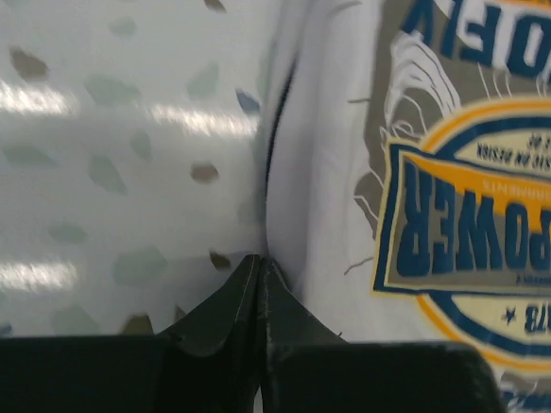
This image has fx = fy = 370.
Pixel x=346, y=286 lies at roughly 14.5 cm from the camera.
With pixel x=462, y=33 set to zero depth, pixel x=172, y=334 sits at -6.8 cm.
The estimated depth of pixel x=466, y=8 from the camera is 14.2 cm.
